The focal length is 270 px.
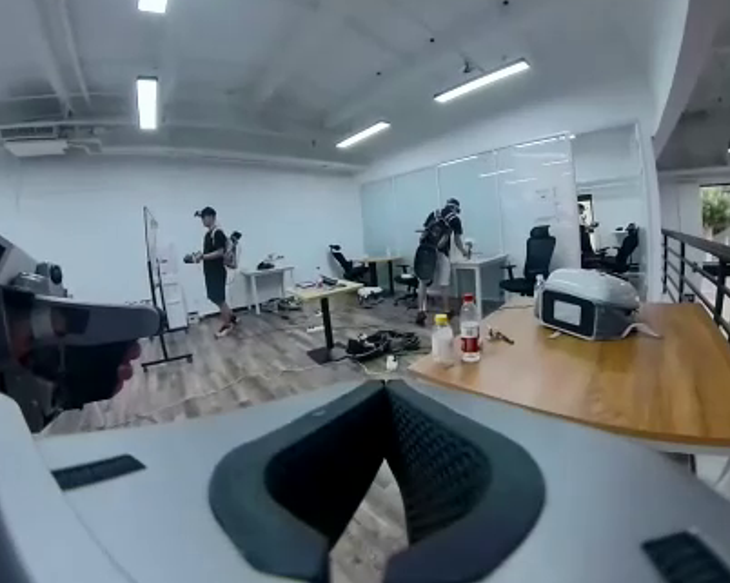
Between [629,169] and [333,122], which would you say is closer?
[629,169]

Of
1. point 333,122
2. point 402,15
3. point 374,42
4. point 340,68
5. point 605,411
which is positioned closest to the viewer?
point 605,411

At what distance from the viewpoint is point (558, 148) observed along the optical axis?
2.89 metres

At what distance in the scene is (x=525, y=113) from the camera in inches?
118.99

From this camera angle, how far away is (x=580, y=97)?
238.2cm

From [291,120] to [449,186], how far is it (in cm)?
337.6

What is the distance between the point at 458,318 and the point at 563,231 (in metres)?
1.90

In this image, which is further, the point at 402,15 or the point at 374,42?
the point at 374,42

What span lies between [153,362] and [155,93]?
2826 mm

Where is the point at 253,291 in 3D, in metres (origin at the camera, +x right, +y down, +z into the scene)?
(-2.047, 0.033, 4.941)

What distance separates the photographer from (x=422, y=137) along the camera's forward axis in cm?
451.1

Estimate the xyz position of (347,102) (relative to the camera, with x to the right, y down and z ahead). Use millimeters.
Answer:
(-388, -3499, 4393)

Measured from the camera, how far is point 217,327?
4186 millimetres

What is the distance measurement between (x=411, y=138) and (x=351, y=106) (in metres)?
1.32

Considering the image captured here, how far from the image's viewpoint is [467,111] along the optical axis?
145.04 inches

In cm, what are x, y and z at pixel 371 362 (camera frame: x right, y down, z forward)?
(5.6, 69.1, 268.3)

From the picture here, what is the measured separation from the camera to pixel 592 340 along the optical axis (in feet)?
2.68

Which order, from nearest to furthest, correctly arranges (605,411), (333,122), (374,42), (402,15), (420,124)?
1. (605,411)
2. (402,15)
3. (374,42)
4. (420,124)
5. (333,122)

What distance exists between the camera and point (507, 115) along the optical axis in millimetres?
3236

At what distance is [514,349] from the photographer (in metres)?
0.92

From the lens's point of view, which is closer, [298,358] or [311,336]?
[298,358]

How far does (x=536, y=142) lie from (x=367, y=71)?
2.81m

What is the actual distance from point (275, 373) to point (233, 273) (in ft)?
9.58
